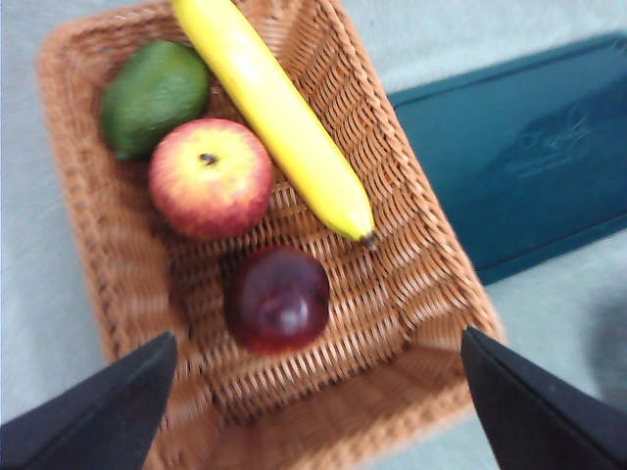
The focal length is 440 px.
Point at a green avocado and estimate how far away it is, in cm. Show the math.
Position in the image: (154, 94)
Endpoints: (103, 134), (199, 59)
Size in pixels = sqrt((199 - 103)**2 + (134 - 59)**2) = 122 px
True size ~ 7.6 cm
Depth = focal length * true size / size in pixels = 440 * 7.6 / 122 = 27.4 cm
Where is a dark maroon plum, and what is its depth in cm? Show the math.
Position in the image: (279, 300)
Endpoints: (277, 246), (277, 352)
Size in pixels = 352 - 246 = 106 px
True size ~ 5.7 cm
Depth = focal length * true size / size in pixels = 440 * 5.7 / 106 = 23.7 cm
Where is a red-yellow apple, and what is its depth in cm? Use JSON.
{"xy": [210, 176], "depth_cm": 23.9}
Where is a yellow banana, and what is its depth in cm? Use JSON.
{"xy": [279, 112], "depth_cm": 28.1}
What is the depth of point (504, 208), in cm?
33.8
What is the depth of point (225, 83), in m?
0.28
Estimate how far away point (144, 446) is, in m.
0.10
